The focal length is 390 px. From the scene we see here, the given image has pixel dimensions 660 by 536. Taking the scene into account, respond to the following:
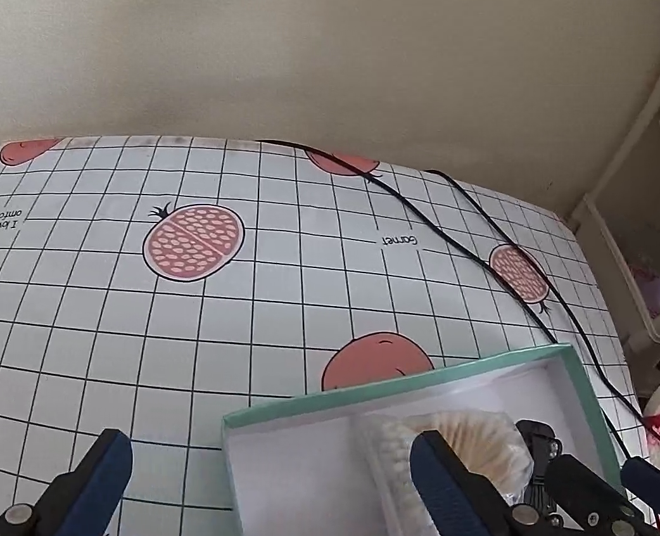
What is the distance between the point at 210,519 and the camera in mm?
141

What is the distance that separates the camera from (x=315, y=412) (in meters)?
0.171

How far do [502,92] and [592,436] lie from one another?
341 millimetres

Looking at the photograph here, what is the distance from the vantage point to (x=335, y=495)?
0.526 feet

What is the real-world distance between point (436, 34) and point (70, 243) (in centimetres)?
36.4

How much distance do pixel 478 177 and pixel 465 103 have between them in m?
0.101

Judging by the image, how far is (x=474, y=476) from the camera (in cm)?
8.2

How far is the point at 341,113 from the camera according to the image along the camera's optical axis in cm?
39.0

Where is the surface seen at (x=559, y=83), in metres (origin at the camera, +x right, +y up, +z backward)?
(0.262, 0.214, -0.347)

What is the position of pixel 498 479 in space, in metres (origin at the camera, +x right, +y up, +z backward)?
(0.078, -0.088, -0.142)

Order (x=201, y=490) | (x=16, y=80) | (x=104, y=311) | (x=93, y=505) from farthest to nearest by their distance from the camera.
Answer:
1. (x=16, y=80)
2. (x=104, y=311)
3. (x=201, y=490)
4. (x=93, y=505)

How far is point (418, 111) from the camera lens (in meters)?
0.391

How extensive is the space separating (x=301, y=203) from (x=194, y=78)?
0.621 feet

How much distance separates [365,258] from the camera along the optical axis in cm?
26.6

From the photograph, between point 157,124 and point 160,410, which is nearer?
point 160,410

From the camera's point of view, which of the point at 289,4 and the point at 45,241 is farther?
the point at 289,4

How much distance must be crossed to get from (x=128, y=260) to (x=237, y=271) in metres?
0.070

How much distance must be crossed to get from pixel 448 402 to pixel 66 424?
0.208m

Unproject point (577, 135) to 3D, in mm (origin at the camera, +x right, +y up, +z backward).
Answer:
(311, 174, -394)

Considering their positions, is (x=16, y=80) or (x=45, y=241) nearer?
(x=45, y=241)

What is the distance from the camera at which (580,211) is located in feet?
1.491

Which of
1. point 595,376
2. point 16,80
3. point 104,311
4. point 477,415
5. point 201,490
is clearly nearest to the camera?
point 201,490

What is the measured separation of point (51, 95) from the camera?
313mm
